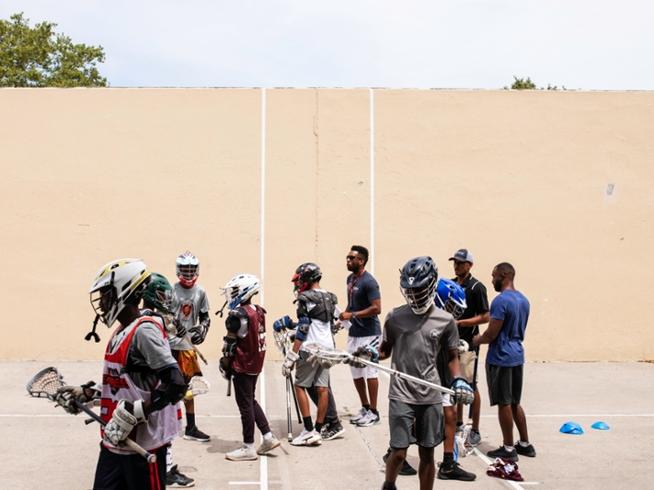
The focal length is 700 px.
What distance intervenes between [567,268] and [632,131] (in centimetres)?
299

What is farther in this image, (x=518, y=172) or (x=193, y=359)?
(x=518, y=172)

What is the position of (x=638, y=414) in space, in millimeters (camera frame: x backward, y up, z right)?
(-9404, -2238, 4122)

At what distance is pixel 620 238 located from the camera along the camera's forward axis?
13719 mm

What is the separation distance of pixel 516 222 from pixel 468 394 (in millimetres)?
8997

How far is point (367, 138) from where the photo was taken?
1356 cm

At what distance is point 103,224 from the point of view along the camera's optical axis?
13217 millimetres

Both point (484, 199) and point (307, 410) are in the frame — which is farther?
point (484, 199)

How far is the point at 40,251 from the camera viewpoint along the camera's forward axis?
13175mm

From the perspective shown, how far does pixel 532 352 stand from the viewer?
13620 millimetres

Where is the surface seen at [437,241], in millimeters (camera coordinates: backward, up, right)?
(-13517, 71, 2110)

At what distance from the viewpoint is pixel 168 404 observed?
3.95 m

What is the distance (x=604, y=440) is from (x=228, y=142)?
848cm

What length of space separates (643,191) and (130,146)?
32.5 ft

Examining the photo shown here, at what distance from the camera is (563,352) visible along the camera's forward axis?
1367cm

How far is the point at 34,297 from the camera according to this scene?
13150mm

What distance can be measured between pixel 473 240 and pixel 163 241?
5.90 m

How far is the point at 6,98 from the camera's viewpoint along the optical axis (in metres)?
13.3

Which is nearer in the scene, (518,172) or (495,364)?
(495,364)

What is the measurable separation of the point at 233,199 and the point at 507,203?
17.3ft

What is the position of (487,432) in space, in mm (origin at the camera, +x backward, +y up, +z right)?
(-8277, -2194, 1881)
